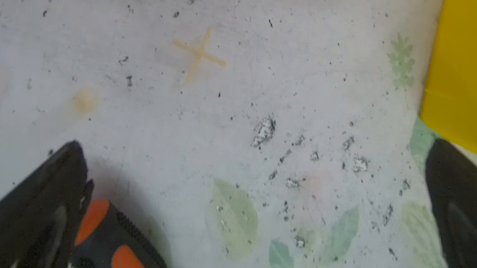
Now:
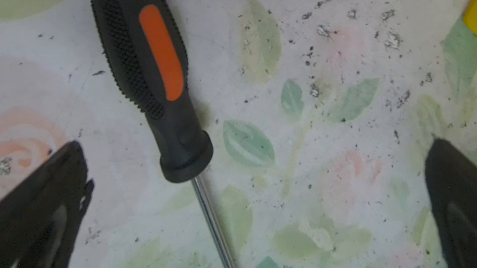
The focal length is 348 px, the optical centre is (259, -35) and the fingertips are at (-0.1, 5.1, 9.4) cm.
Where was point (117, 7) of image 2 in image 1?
[90, 264]
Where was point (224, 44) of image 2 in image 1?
[203, 232]
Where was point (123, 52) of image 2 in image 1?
out of view
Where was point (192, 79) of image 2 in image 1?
out of view
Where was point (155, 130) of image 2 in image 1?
out of view
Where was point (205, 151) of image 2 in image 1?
out of view
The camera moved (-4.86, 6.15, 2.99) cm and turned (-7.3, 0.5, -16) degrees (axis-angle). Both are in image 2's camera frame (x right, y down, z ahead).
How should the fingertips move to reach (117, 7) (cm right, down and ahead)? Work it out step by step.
Same point in image 1: (90, 264)
Lens distortion: small, but non-square pixels can throw off triangulation
Estimated depth ≈ 13.3 cm
Right of the camera = (x - centre x) * depth / focal length = (117 - 259) * 13.3 / 348 = -5.4 cm
Down from the camera = (y - centre y) * depth / focal length = (7 - (-35)) * 13.3 / 348 = 1.6 cm
Offset = (right, down, depth) - fingertips = (-5.4, 1.6, 13.3) - (-0.1, 5.1, 9.4) = (-5.3, -3.5, 3.9) cm
Is that point where the fingertips would close? no
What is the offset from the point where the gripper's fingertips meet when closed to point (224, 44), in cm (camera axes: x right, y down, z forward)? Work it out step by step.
Same point in image 1: (203, 232)
Lens distortion: small, but non-square pixels can throw off triangulation
Estimated depth ≈ 17.8 cm
Right of the camera ≈ -1.8 cm
Down from the camera ≈ 3.8 cm
Offset = (right, down, depth) - fingertips = (-1.8, 3.8, 17.8) - (-0.1, 5.1, 9.4) = (-1.7, -1.3, 8.4) cm
Is that point where the fingertips would close? no
